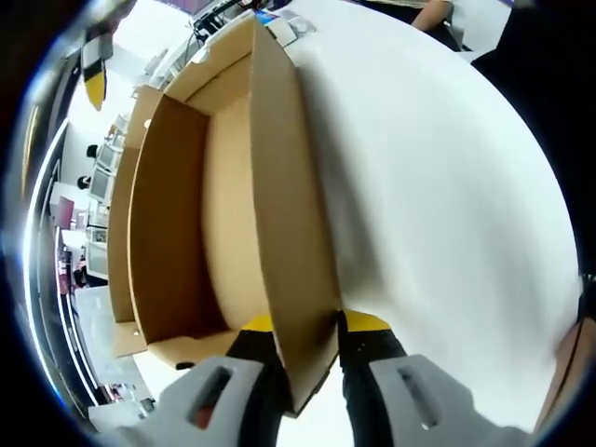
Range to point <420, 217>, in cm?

12 centimeters

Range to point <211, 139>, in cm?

22 centimeters

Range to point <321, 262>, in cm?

12 centimeters

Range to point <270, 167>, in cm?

9 centimeters

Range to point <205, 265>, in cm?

20 centimeters

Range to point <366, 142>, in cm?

14 centimeters

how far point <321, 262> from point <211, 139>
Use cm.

22 centimeters

